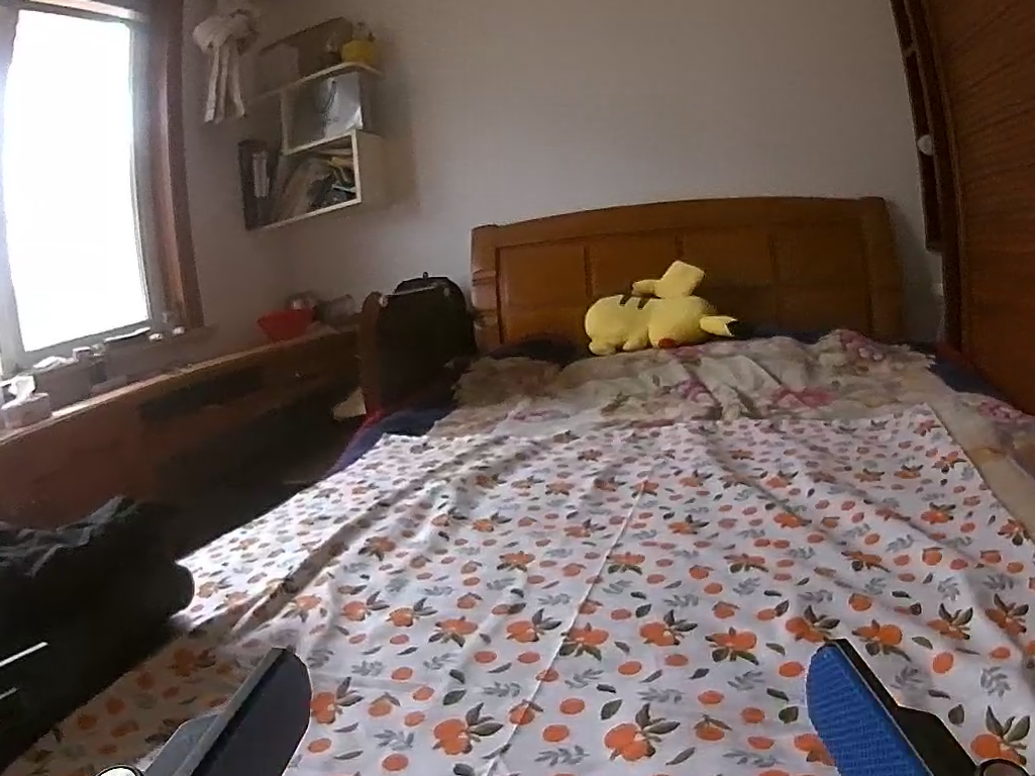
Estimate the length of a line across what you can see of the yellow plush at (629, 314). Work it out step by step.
True size ~ 37.9 cm
Endpoints: (585, 324), (703, 298)
Size in pixels = sqrt((703 - 585)**2 + (324 - 298)**2) = 121 px
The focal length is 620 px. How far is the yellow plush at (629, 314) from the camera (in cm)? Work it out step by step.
Depth = focal length * true size / size in pixels = 620 * 37.9 / 121 = 194.2 cm
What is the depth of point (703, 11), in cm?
173.1
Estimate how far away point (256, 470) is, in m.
1.647
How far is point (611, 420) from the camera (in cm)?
134.9
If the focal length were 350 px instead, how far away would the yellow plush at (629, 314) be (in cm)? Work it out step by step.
Depth = focal length * true size / size in pixels = 350 * 37.9 / 121 = 109.6 cm
